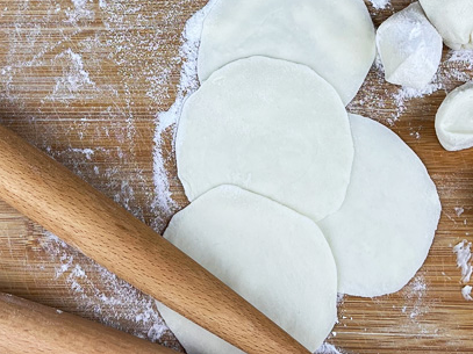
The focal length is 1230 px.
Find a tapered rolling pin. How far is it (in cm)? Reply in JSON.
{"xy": [47, 189], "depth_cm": 62.5}
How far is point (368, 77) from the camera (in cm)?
66.2
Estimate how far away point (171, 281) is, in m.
0.62
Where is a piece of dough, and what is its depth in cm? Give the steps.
Location: (257, 272)
Opposite edges: (208, 193), (308, 348)
Size in the image = √((308 − 208)² + (348 − 193)²) = 184 px
Real size ≈ 9.7 cm
Depth = focal length × real size ÷ size in the image = 1230 × 9.7 ÷ 184 = 64.8 cm
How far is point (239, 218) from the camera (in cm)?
64.6
